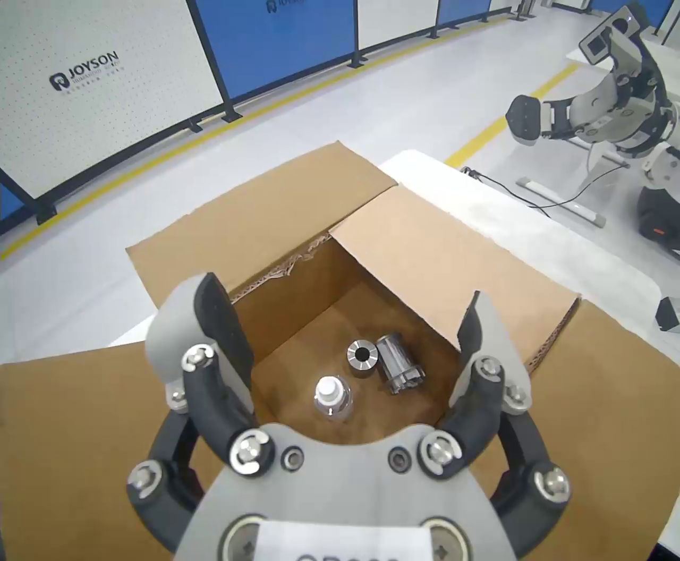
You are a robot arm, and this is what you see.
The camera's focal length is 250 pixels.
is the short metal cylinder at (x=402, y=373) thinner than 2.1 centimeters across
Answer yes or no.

no

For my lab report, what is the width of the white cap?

2.6 centimeters

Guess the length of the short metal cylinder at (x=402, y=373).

6.9 centimeters

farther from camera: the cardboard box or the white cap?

the cardboard box

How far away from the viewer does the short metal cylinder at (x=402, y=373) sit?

31.0 centimeters

